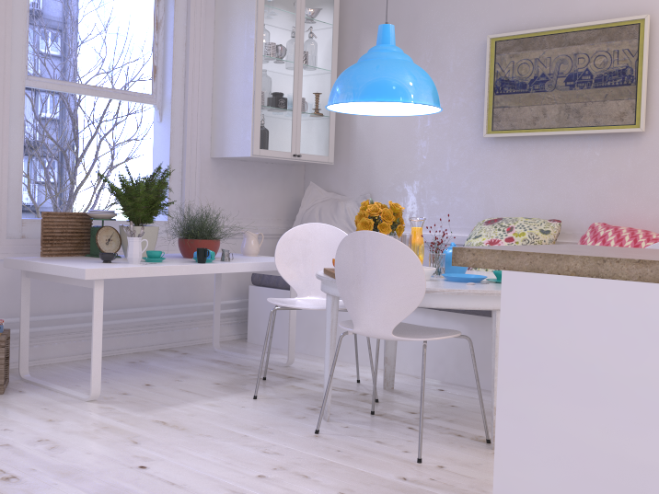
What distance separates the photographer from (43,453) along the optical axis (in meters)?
2.93

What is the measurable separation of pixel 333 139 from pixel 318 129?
0.17 metres

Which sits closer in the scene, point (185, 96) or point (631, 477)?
point (631, 477)

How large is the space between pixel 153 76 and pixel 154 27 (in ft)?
1.05

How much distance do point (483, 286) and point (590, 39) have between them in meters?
2.06

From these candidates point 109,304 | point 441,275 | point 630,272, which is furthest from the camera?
point 109,304

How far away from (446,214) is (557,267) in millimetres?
3585

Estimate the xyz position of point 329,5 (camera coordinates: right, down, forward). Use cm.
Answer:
(0, -169, 566)

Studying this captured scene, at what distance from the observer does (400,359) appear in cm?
469

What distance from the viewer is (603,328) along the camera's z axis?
1.72 metres

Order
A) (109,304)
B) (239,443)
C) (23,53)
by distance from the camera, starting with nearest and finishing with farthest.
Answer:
1. (239,443)
2. (23,53)
3. (109,304)

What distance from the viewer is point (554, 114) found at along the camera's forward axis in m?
4.79

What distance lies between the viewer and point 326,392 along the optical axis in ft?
11.0

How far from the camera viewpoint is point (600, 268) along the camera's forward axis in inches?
67.6

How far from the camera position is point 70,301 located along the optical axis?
4669mm

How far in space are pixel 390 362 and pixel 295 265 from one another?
707mm

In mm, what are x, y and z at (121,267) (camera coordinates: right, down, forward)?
(-956, 93, 3726)

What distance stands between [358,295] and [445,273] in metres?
0.79

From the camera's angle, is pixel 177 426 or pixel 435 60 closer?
pixel 177 426

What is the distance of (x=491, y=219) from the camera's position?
16.2 ft

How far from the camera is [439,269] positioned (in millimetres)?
3696

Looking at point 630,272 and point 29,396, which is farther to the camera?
point 29,396

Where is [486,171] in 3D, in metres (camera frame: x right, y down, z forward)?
(0.98, -0.47, 5.16)
